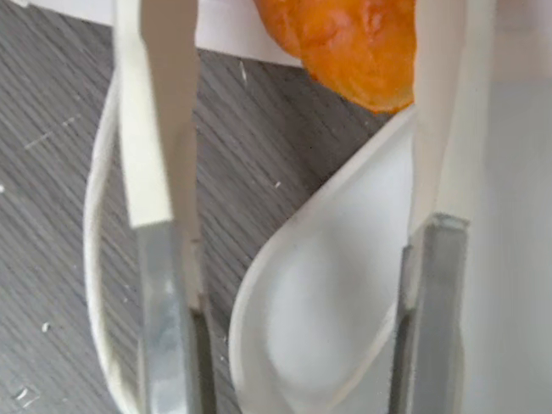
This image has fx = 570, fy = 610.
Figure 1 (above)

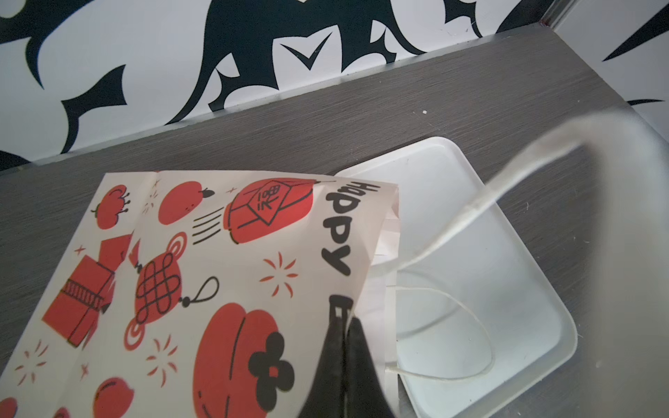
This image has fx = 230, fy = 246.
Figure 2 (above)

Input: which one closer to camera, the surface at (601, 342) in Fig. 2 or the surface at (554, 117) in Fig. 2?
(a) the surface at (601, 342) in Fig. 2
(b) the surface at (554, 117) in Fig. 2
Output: a
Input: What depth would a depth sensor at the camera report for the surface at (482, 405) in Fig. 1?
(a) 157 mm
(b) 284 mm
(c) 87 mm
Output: a
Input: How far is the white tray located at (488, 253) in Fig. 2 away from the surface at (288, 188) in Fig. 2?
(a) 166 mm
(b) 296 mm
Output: b
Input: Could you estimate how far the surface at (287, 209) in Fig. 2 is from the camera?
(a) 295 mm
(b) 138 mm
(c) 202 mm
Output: b
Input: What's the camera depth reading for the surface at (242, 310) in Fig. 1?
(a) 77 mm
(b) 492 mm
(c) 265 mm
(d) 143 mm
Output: d
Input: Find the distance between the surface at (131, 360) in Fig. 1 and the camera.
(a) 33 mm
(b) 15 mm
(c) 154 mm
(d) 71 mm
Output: c
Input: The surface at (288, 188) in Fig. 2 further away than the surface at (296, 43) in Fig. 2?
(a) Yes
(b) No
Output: b
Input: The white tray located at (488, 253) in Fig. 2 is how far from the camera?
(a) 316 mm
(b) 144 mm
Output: a
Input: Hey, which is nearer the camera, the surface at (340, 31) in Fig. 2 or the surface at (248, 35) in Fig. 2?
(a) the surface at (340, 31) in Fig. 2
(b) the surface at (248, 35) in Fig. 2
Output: b
